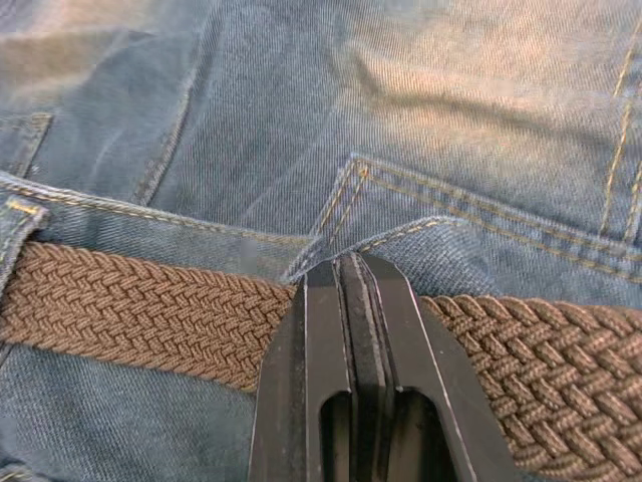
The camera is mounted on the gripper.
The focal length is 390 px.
deeper object, the spot at pixel (x=505, y=276) vs the spot at pixel (x=109, y=246) = The spot at pixel (x=109, y=246)
more distant: the spot at pixel (x=531, y=362) or the spot at pixel (x=590, y=72) = The spot at pixel (x=590, y=72)
